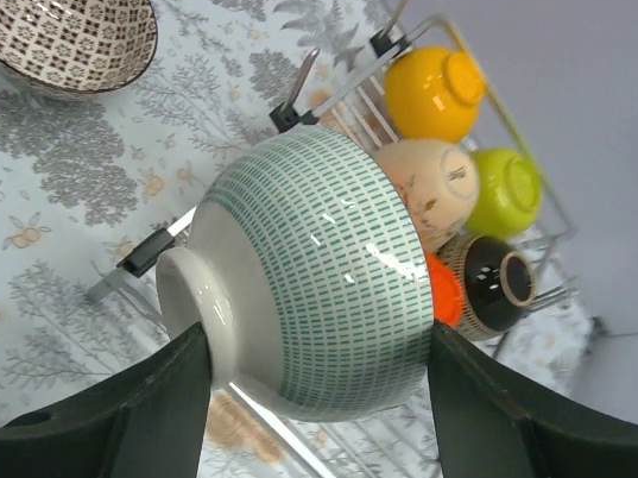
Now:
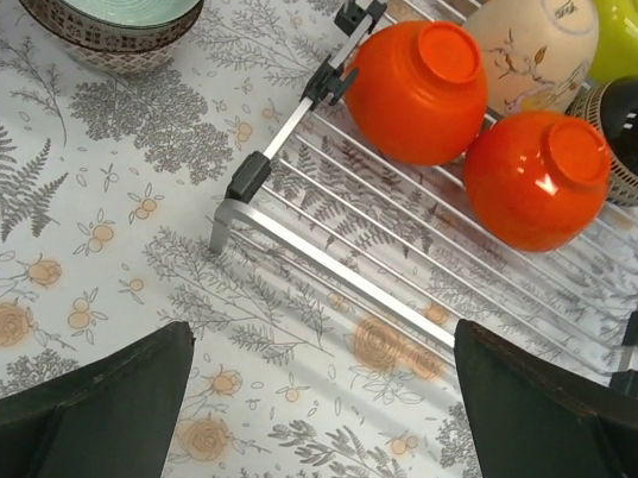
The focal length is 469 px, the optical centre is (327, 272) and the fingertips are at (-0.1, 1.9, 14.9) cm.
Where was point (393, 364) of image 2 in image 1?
[240, 443]
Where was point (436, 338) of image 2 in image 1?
[278, 433]
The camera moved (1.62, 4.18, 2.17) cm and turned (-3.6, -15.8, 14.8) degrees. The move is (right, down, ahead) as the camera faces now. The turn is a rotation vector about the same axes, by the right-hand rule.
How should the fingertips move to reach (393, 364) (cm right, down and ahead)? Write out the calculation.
Same point in image 1: (240, 443)
Lens distortion: small
Without the rotation = (240, 443) rotated by (3.6, 15.8, -14.8) degrees = (411, 410)
Disparity in y = 410 - 364 = 46 px
Pixels from centre = 410 - 272 = 138 px
Depth = (focal length * move down - pixels from centre * move ahead) / disparity = (469 * 4.18 - 138 * 2.17) / 46 = (1960.42 - 299.46) / 46 = 1660.96 / 46 = 36.1 cm
Right of the camera = (x - centre x) * depth / focal length = (393 - 327) * 36.1 / 469 = 5.1 cm
Down from the camera = (y - centre y) * depth / focal length = (364 - 272) * 36.1 / 469 = 7.1 cm
From the fingertips = (right, down, depth) - fingertips = (5.1, 7.1, 36.1) - (-0.1, 1.9, 14.9) = (5.2, 5.2, 21.2) cm
Would the fingertips close on that exact spot? no
